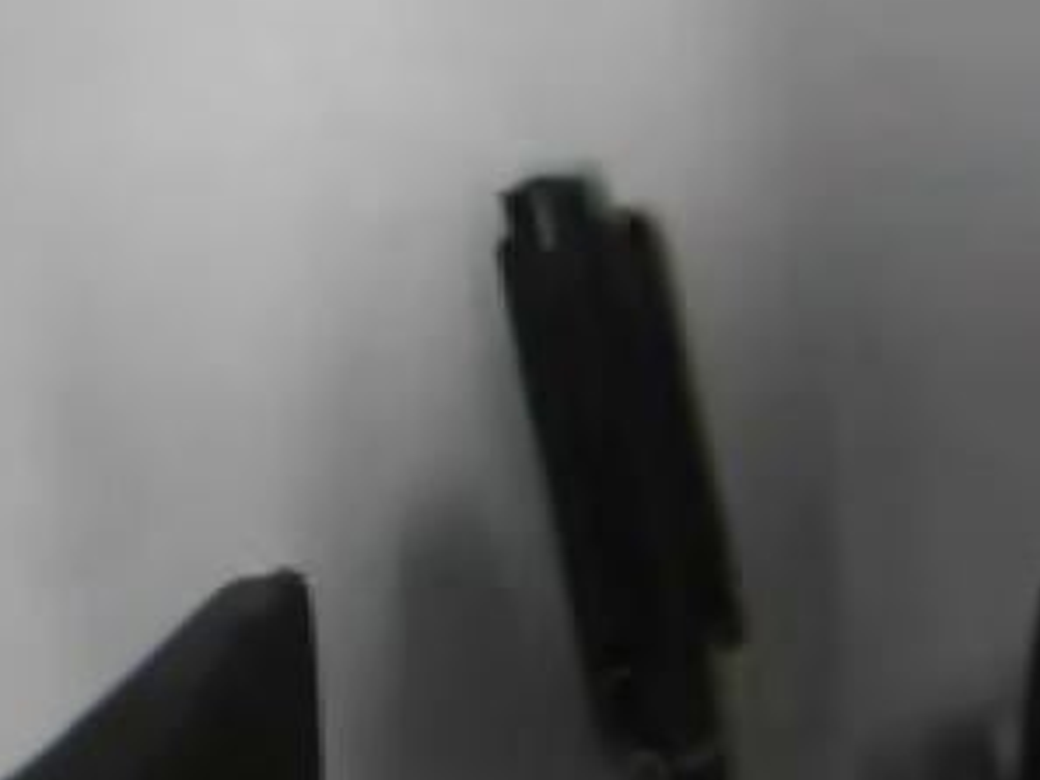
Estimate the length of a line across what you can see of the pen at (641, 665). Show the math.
Real size ≈ 1.4 cm
Endpoints: (586, 677), (737, 645)
Size in the image = √((737 − 586)² + (677 − 645)²) = 154 px
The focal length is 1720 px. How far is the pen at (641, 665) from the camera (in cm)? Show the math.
Depth = focal length × real size / size in the image = 1720 × 1.4 / 154 = 15.6 cm
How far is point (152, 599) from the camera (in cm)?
15.7
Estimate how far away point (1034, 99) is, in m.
0.150
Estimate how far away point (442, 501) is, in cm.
15.6
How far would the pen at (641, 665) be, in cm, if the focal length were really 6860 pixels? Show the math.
Depth = focal length × real size / size in the image = 6860 × 1.4 / 154 = 62.4 cm
